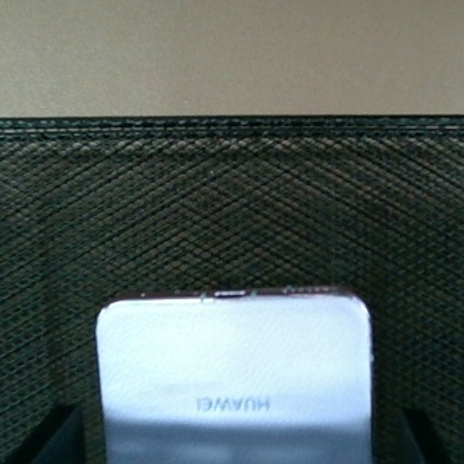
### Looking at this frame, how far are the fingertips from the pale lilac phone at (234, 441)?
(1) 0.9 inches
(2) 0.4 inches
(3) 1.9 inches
(1) 0.9 inches

